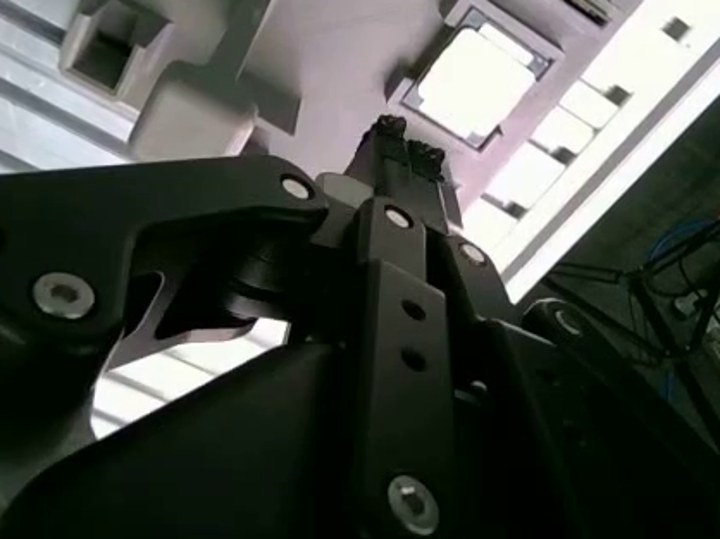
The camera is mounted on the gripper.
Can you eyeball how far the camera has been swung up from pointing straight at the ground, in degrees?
about 36°
